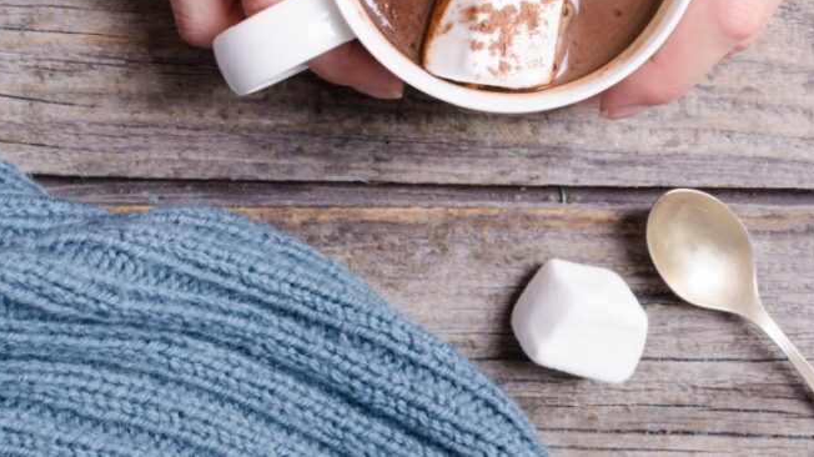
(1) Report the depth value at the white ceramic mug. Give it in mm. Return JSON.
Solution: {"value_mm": 425}
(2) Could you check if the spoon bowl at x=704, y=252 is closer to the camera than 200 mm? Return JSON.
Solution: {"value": false}
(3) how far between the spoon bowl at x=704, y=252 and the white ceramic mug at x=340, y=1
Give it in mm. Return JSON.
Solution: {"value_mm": 146}
